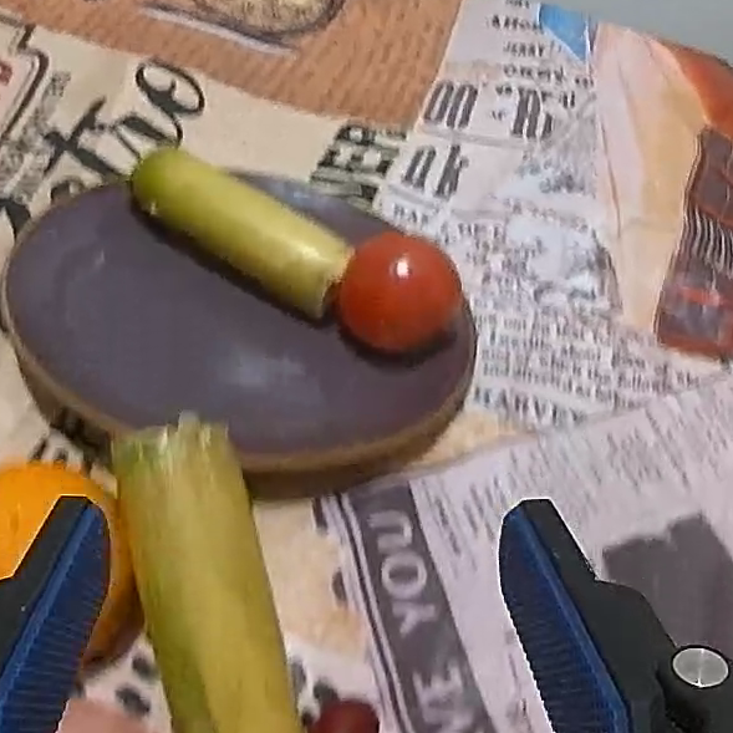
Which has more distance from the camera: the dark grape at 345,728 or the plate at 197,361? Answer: It's the plate.
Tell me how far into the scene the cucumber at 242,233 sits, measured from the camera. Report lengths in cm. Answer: Close to 32.3cm.
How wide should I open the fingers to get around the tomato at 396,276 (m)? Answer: Looks like 0.048m.
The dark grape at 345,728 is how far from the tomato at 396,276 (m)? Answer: That's roughly 0.167m.
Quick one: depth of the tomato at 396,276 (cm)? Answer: It's about 29.5cm away.
